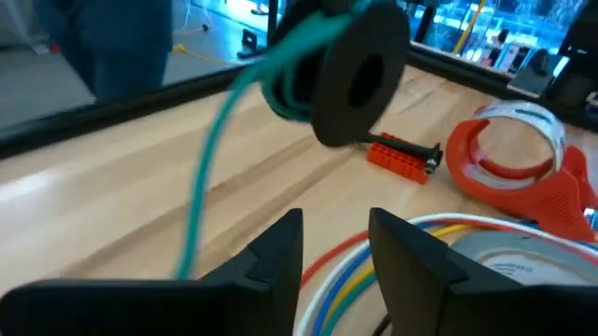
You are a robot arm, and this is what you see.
The distance from the camera to pixel (x=60, y=94) is 189.3 centimeters.
Weighing the matt black spool at pixel (x=361, y=79) against pixel (x=336, y=238) for camera distance, the nearer is the matt black spool at pixel (x=361, y=79).
Seen from the camera, of pixel (x=469, y=272) and pixel (x=6, y=132) the further one is pixel (x=6, y=132).
Pixel (x=425, y=215) has a depth from the camera of 27.1 centimeters.
Measured from the camera, pixel (x=118, y=132) is 30.8 centimeters away.
